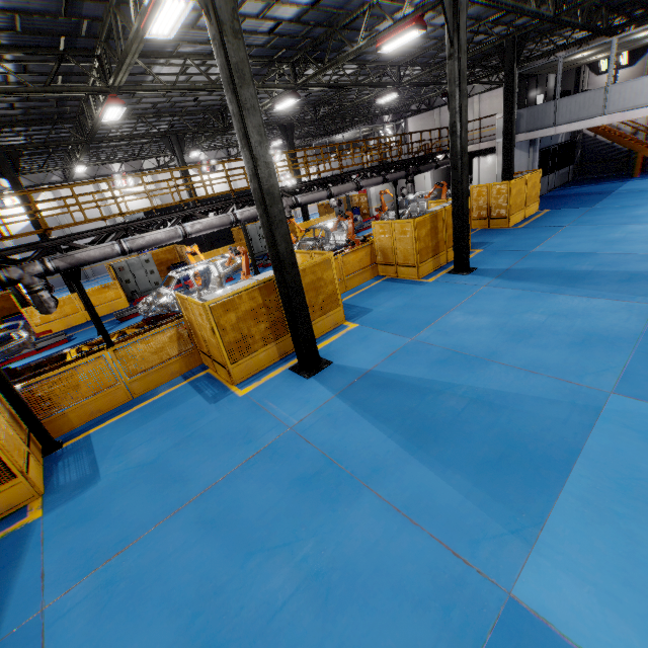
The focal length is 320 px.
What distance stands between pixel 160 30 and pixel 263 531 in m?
9.75

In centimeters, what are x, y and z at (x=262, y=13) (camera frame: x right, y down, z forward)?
(-191, -968, 1011)

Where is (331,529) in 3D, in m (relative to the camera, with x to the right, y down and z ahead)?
(0.10, 2.76, 4.36)

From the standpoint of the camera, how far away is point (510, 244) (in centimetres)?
1408

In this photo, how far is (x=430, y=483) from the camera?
467 cm

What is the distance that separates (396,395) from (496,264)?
27.5 feet

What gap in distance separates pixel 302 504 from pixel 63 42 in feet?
44.5

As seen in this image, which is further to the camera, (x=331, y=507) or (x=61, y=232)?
(x=61, y=232)

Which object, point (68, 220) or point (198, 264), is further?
point (68, 220)

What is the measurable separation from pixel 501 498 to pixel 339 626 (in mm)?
2500

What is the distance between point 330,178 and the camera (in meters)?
15.6

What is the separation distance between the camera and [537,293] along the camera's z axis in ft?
30.9

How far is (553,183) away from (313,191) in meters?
20.1

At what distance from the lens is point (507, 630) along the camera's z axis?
3121 millimetres

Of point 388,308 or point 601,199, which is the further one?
point 601,199

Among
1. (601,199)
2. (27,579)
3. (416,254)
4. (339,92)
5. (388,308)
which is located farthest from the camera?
(339,92)

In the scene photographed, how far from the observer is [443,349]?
771 centimetres

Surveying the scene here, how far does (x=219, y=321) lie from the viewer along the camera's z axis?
759cm

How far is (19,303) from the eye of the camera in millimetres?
15234

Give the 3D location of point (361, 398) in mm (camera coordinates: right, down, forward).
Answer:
(785, 1538, 6695)

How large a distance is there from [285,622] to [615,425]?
532cm

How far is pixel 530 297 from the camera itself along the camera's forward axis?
9.27 m

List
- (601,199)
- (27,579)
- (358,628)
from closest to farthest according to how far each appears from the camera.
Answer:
(358,628)
(27,579)
(601,199)
